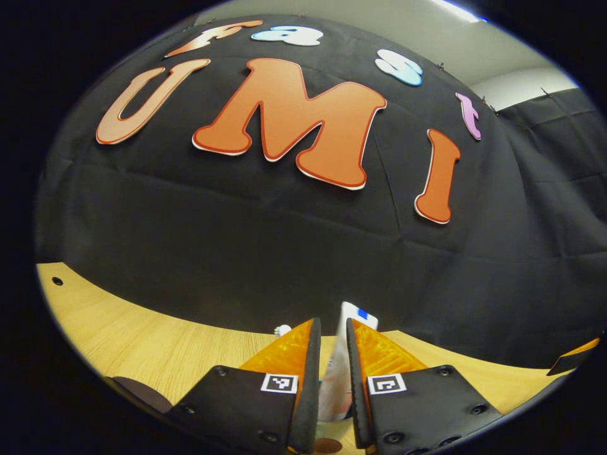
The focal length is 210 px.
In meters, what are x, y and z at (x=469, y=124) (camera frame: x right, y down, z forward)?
(0.670, -0.514, 0.524)

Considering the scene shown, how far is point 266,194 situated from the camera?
390mm

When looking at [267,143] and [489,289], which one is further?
[489,289]

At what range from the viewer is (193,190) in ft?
1.157

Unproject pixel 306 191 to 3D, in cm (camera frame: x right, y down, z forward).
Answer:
(0.5, -8.4, 40.8)

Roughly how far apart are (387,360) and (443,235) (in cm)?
61.1

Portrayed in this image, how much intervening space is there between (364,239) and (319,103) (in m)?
0.385

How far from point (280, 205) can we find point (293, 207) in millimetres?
26

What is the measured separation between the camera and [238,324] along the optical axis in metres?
0.401

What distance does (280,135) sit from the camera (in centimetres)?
37.8

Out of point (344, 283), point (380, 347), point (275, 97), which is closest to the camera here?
point (380, 347)

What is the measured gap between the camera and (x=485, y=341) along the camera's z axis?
0.405 m

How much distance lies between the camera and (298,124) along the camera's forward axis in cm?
38.3

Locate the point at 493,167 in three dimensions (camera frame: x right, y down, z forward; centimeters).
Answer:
(86.8, -33.9, 58.8)

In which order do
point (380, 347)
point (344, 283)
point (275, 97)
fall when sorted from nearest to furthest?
1. point (380, 347)
2. point (275, 97)
3. point (344, 283)

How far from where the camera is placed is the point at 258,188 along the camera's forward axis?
38.4 centimetres

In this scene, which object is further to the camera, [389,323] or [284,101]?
[389,323]

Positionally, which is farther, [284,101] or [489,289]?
[489,289]

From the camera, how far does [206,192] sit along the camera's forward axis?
360 millimetres

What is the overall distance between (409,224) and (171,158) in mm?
595

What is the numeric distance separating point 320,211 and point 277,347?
1.160 ft

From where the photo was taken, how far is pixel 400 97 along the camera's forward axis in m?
0.437

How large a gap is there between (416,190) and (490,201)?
509 millimetres
